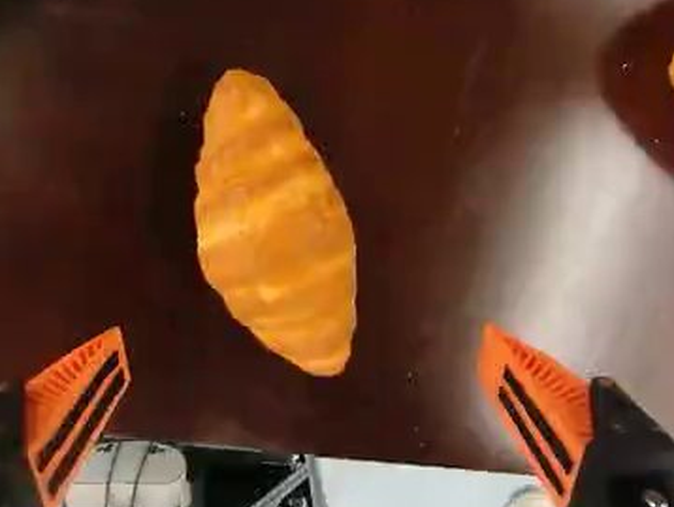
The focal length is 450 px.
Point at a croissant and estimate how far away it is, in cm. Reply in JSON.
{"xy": [273, 223], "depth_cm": 17.9}
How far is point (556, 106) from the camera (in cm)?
22.6
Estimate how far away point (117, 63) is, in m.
0.201
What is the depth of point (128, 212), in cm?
21.7
